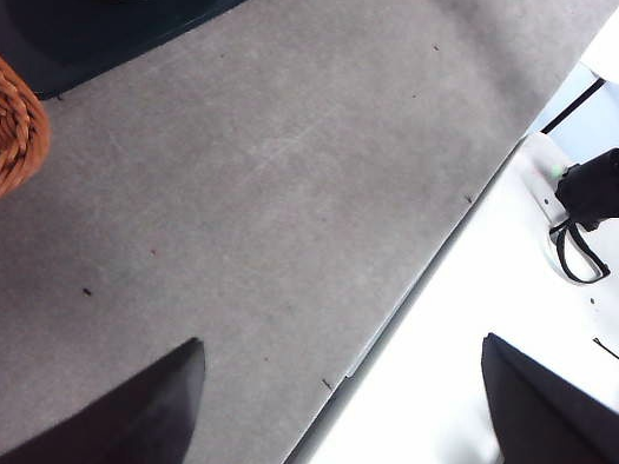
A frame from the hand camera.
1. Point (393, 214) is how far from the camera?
Close to 43.2 centimeters.
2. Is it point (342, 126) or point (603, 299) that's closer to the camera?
Point (342, 126) is the nearer one.
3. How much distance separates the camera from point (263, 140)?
Maybe 39.7 centimeters.
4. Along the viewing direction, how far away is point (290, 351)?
Approximately 35.5 centimeters.
